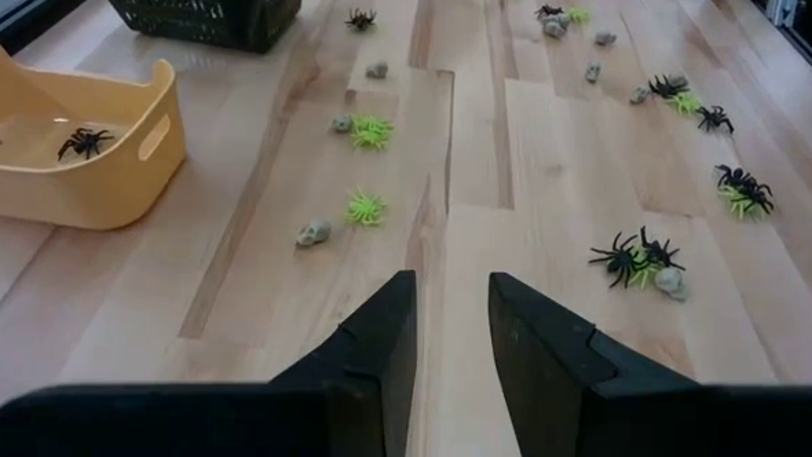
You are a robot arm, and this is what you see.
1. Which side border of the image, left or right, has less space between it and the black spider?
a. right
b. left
b
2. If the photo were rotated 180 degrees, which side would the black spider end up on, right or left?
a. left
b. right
b
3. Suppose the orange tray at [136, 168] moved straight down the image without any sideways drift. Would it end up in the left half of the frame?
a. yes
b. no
a
